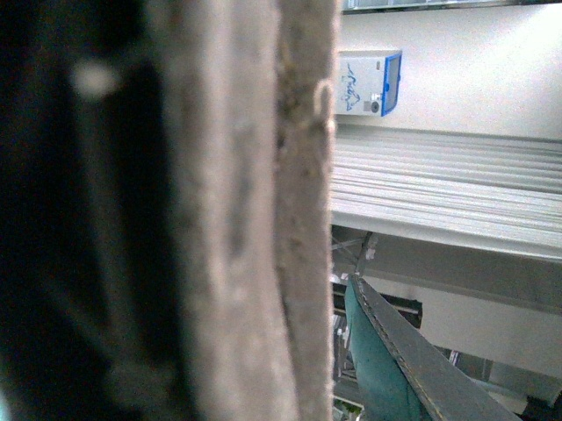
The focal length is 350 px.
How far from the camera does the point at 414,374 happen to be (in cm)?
6.4

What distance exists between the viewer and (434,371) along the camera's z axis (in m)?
0.07

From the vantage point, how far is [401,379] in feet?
0.22

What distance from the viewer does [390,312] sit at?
0.08 metres

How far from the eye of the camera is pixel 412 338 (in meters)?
0.07
